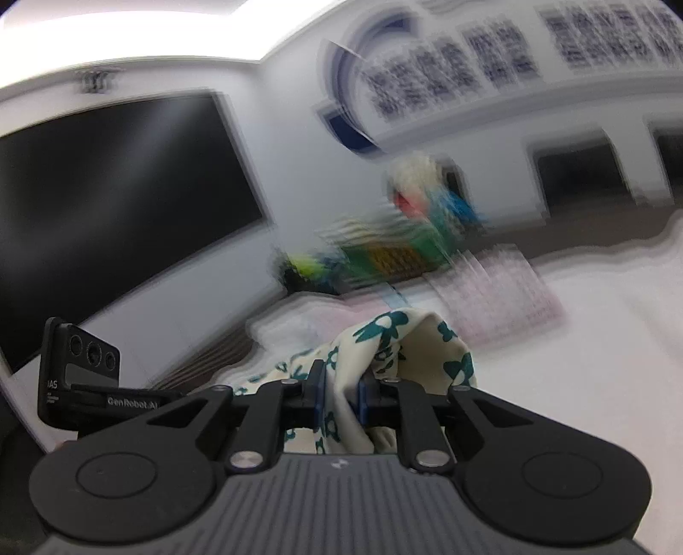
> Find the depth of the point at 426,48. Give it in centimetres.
about 192.0 centimetres
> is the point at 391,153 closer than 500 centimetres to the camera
yes
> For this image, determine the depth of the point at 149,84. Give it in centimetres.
about 180.0 centimetres
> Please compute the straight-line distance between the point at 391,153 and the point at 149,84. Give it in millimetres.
about 2128 millimetres
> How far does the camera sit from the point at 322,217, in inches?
about 120.3 inches
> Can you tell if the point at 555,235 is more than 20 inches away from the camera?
yes
